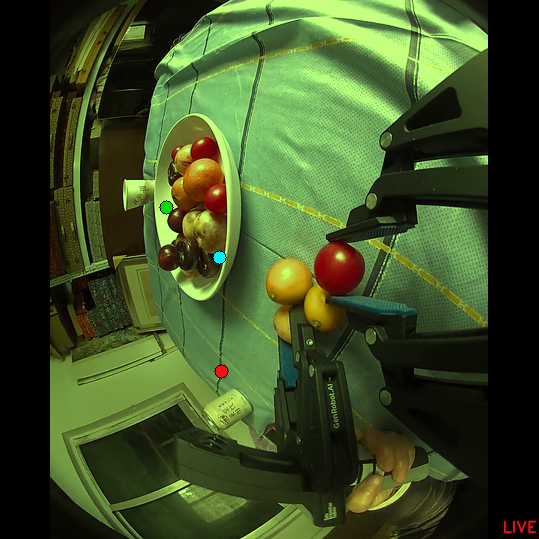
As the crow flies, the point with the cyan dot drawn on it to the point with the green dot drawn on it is 18cm.
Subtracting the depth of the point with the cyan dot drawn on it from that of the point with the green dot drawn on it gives 8cm.
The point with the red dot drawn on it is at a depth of 40cm.
